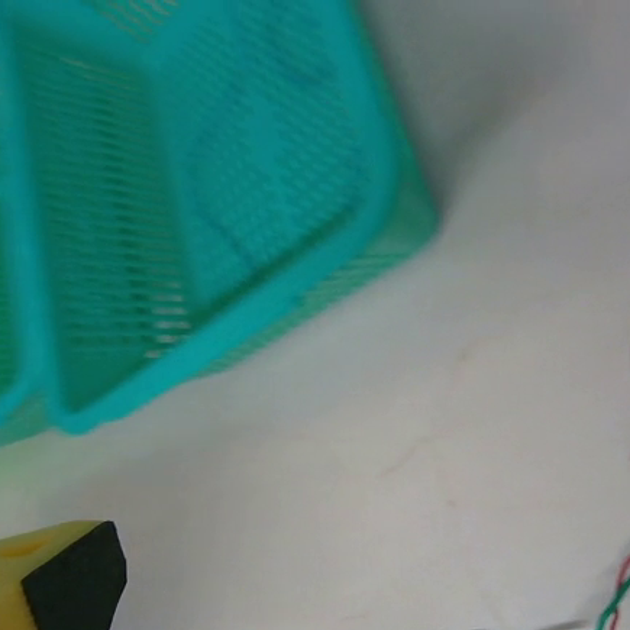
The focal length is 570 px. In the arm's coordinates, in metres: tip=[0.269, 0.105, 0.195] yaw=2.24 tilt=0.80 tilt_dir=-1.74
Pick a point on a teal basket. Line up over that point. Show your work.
Teal basket: at (160, 180)
Going straight down, the gripper lands at: (628, 459)
Offset right in the picture ≈ -0.323 m
Offset up in the picture ≈ 0.191 m
Picture right, in the arm's axes = (cos(yaw), sin(yaw)) = (cos(2.24), sin(2.24)) = (-0.620, 0.784)
Picture up, in the arm's axes = (-sin(yaw), cos(yaw)) = (-0.784, -0.620)
Move = offset right · picture right + offset up · picture up = -0.323 · (-0.620, 0.784) + 0.191 · (-0.784, -0.620) = (0.051, -0.372) m
New position = tip + move = (0.269, 0.105) + (0.051, -0.372) = (0.320, -0.267) m
Length of the move = √(0.051² + (-0.372)²) = 0.375 m
Lined up before the move (within 0.02 m)? 0.375 ≥ 0.02, so no
